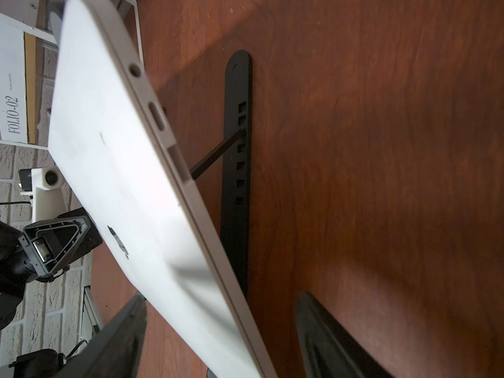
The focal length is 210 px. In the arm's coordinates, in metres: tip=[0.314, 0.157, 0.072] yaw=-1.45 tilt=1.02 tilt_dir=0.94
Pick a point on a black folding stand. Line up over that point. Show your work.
Black folding stand: pixel (237, 164)
Going straight down, the gripper lands at: (300, 281)
Offset right in the image ≈ -0.053 m
Offset up in the image ≈ 0.081 m
Image right, in the arm's axes = (cos(yaw), sin(yaw)) = (cos(-1.45), sin(-1.45)) = (0.121, -0.993)
Image up, in the arm's axes = (-sin(yaw), cos(yaw)) = (0.993, 0.121)
Move = offset right · image right + offset up · image up = -0.053 · (0.121, -0.993) + 0.081 · (0.993, 0.121) = (0.074, 0.062) m
Goal = tip + move = (0.314, 0.157) + (0.074, 0.062) = (0.388, 0.219) m
Distance to move = √(0.074² + 0.062²) = 0.097 m
Lined up before the move (within 0.02 m)? 0.097 ≥ 0.02, so no
